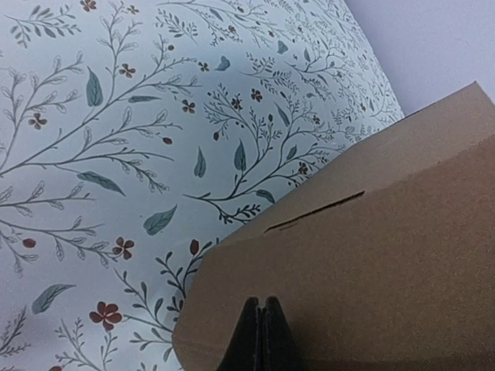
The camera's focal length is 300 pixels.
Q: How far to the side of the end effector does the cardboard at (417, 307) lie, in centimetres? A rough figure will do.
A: right: 4
